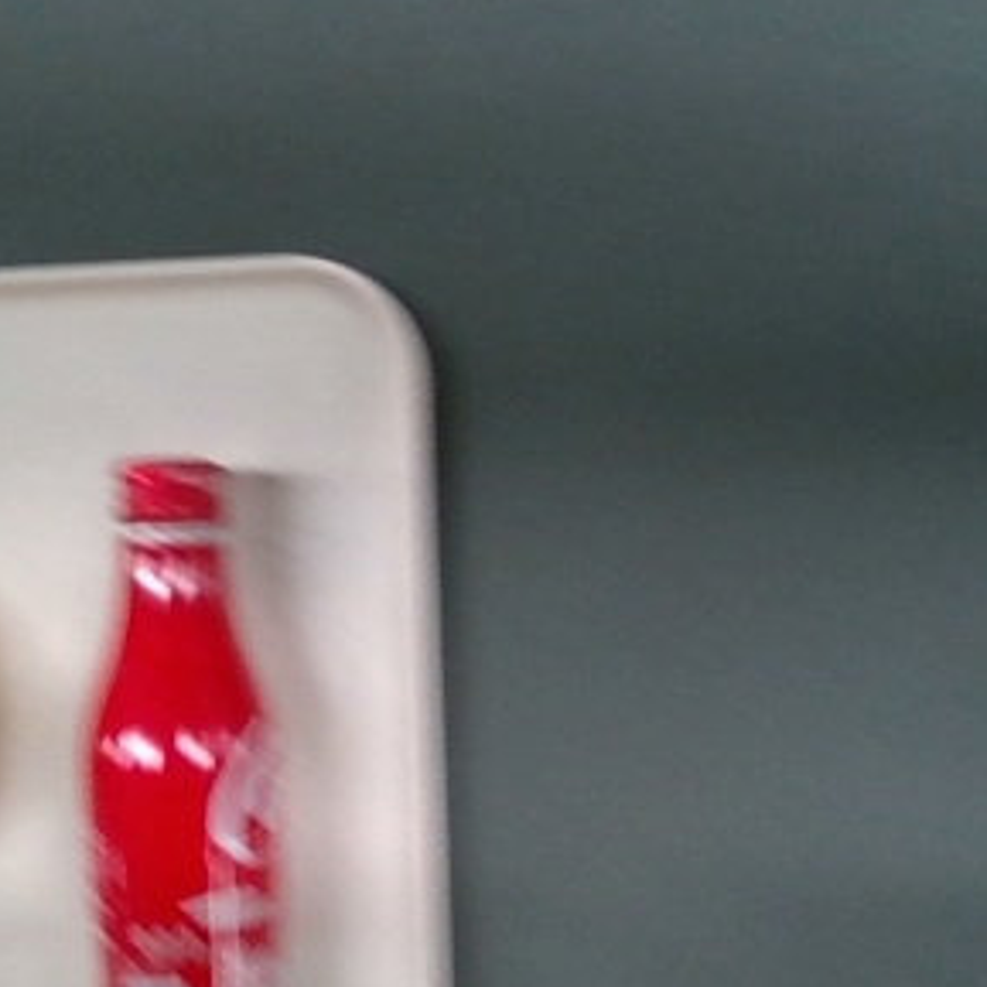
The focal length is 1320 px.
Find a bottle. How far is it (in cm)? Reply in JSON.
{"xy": [179, 794], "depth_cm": 33.9}
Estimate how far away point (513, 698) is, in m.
0.379
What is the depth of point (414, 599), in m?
0.376
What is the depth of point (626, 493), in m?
0.373
